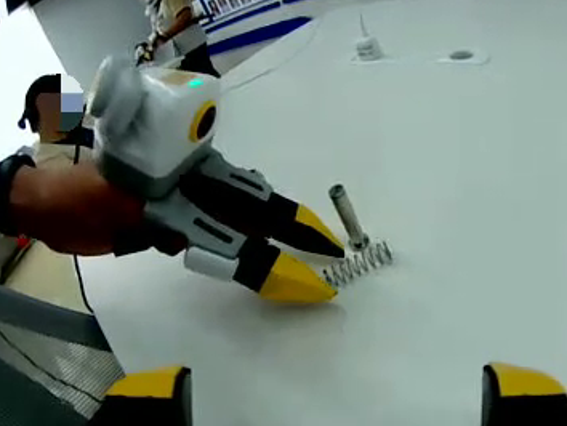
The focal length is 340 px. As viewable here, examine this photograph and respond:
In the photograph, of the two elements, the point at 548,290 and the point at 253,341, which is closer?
the point at 548,290

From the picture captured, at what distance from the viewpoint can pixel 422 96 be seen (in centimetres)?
38.6

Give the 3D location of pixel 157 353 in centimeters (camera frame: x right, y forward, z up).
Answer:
(-11.7, 27.2, -12.4)

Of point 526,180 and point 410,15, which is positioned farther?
point 410,15

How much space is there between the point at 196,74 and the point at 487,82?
36.0 centimetres

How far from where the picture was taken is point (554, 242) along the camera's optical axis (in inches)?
6.97

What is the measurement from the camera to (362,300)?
224 mm

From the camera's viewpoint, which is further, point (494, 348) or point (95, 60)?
point (95, 60)

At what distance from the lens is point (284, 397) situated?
0.643ft

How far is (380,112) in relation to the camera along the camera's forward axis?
39.7 centimetres

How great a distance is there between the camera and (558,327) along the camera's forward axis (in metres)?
0.140

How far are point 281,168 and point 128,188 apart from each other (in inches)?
8.98

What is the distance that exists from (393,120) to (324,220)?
16.3 centimetres

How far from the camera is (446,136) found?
310 mm

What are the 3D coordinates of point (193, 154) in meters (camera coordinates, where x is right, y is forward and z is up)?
(-0.059, 0.209, 0.037)

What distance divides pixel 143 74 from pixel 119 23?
490.1 centimetres

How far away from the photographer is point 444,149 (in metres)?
0.297
